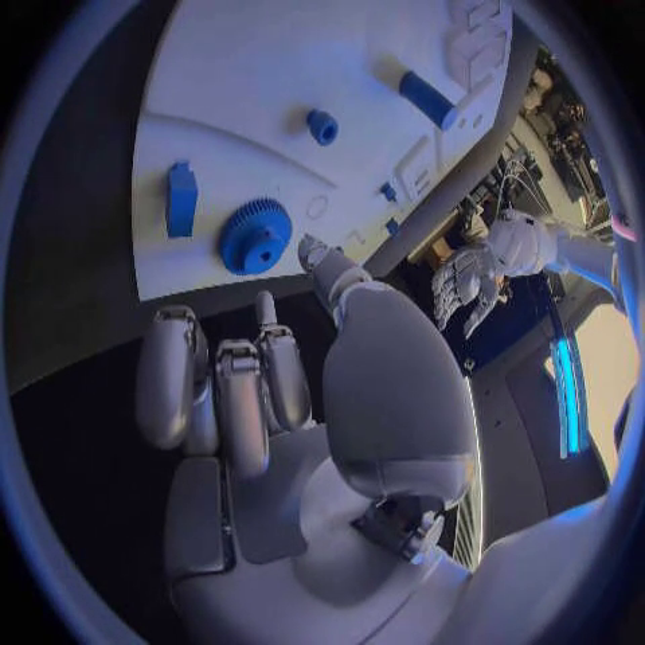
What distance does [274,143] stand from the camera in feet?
0.26

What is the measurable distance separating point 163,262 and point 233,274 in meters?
0.07

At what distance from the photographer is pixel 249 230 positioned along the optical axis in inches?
4.52

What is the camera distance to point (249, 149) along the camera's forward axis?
8.0 centimetres

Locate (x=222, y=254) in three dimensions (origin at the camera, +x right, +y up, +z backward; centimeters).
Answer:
(-7.0, 4.0, -12.0)

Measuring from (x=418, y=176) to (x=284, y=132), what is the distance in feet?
0.68

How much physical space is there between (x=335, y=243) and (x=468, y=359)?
2.96 metres

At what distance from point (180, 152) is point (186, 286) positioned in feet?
0.31

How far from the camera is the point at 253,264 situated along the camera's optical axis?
0.426 ft

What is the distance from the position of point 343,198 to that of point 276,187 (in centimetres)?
8.1

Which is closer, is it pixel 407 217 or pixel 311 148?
pixel 311 148

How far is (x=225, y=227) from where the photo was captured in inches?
4.46

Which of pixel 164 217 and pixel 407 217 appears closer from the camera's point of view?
pixel 164 217

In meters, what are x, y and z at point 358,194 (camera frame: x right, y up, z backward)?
(0.045, 0.112, -0.175)

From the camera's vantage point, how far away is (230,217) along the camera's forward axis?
4.32 inches

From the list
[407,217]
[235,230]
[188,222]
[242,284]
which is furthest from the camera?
[407,217]

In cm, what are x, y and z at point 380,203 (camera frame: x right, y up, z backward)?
(8.7, 13.0, -21.8)

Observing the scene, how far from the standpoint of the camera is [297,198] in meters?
0.14

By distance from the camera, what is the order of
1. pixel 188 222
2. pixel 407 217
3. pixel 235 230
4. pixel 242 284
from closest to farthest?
pixel 188 222
pixel 235 230
pixel 242 284
pixel 407 217

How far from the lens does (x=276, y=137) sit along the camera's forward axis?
0.08 m

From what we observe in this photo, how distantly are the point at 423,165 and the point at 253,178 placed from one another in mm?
213

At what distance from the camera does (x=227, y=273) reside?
154 mm
